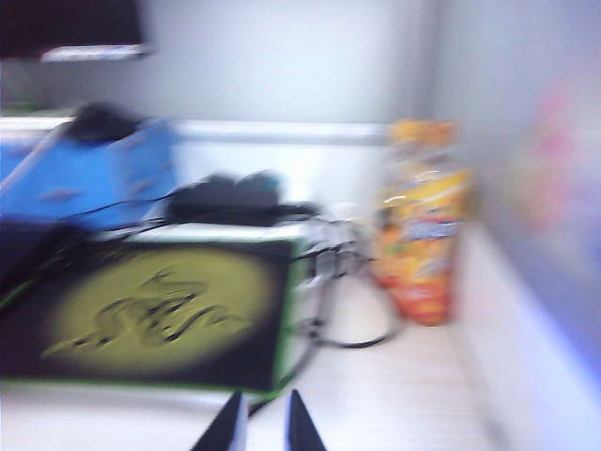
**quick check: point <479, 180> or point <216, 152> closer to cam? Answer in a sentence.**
It's point <479, 180>.

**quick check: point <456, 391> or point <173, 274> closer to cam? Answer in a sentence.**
It's point <456, 391>.

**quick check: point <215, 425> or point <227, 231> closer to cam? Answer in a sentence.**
It's point <215, 425>.

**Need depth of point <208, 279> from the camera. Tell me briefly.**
Approximately 17.7 in.

